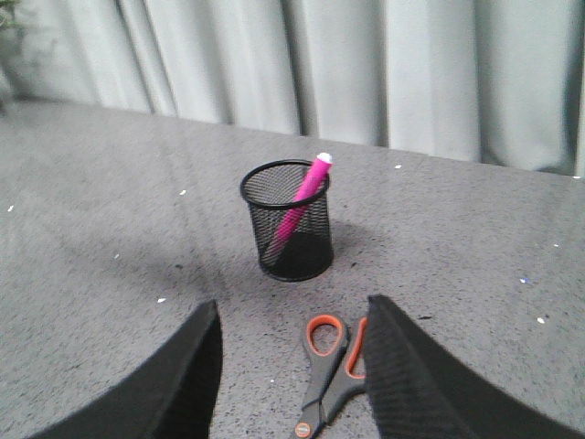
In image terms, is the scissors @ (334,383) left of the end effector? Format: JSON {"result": false}
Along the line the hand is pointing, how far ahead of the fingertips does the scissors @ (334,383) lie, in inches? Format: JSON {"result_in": 7.0}
